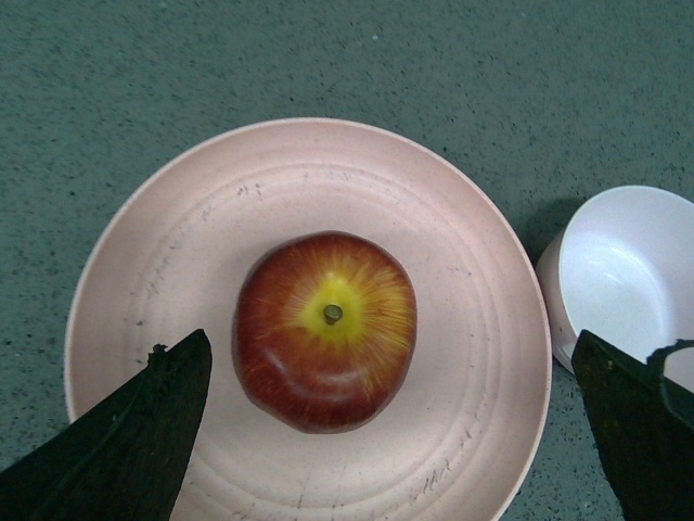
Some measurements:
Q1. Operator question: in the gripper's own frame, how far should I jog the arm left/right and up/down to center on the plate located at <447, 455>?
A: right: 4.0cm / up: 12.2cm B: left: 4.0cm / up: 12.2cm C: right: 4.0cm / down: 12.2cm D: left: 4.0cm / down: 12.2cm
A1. C: right: 4.0cm / down: 12.2cm

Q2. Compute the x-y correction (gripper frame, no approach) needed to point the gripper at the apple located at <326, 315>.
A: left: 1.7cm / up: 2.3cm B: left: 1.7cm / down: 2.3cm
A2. B: left: 1.7cm / down: 2.3cm

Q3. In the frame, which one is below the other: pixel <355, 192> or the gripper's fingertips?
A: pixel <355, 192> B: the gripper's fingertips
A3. B: the gripper's fingertips

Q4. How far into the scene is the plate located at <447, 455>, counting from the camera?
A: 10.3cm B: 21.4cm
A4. B: 21.4cm

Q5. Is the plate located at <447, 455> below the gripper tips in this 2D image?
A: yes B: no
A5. A: yes

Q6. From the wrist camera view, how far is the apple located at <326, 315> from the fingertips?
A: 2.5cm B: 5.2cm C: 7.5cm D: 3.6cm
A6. B: 5.2cm

